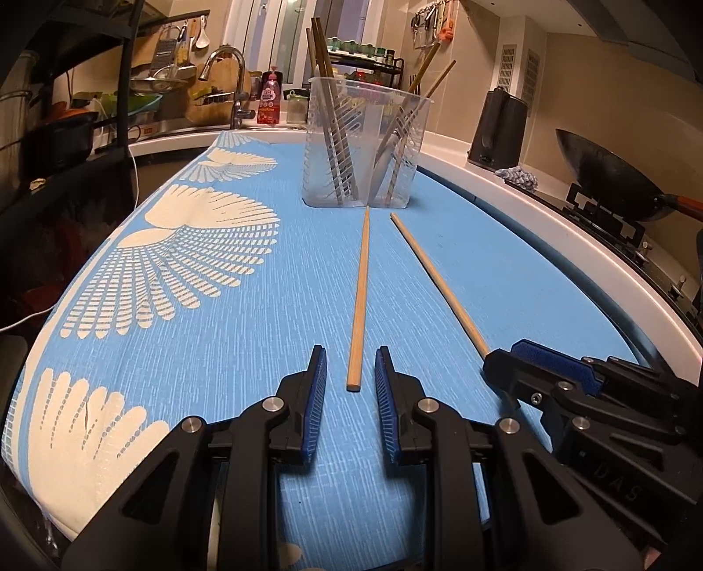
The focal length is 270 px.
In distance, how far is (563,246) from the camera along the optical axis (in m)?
0.281

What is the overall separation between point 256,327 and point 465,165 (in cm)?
63.2

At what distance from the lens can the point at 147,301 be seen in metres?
0.136

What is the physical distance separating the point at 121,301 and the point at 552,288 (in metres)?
0.383

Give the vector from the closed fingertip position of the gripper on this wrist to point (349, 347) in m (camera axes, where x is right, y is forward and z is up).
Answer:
(-0.001, 0.011, 0.002)

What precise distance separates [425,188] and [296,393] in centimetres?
46.6

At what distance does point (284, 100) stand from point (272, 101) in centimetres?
11.3

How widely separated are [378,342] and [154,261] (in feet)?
0.578

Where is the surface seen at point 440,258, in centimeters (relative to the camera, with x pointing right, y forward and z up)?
(8.2, 24.2, 2.6)

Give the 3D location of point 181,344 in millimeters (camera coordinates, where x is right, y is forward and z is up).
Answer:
(-91, 121, -31)

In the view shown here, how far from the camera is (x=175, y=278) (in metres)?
0.161

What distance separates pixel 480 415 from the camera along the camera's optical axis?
4.38 inches

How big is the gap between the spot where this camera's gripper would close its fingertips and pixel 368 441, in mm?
44

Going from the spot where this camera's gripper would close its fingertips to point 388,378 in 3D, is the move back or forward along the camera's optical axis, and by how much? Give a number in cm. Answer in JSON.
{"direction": "back", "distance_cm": 3.5}

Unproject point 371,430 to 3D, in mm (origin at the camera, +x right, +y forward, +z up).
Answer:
(8, 102, -61)

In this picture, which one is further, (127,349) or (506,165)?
(506,165)

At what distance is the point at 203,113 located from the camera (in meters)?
0.884

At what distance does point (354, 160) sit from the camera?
29.7cm

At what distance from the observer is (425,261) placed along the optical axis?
8.89 inches

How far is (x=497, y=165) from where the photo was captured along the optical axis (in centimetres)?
61.7

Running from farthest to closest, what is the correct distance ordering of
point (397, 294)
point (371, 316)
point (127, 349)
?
point (397, 294) → point (371, 316) → point (127, 349)

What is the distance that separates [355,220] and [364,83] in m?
0.162

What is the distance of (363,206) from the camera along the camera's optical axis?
331mm

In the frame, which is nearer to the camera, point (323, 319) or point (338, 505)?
point (338, 505)

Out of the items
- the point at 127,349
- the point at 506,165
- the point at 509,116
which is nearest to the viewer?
the point at 127,349

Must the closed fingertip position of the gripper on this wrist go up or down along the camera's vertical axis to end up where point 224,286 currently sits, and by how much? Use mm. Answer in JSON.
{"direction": "up", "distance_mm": 34}
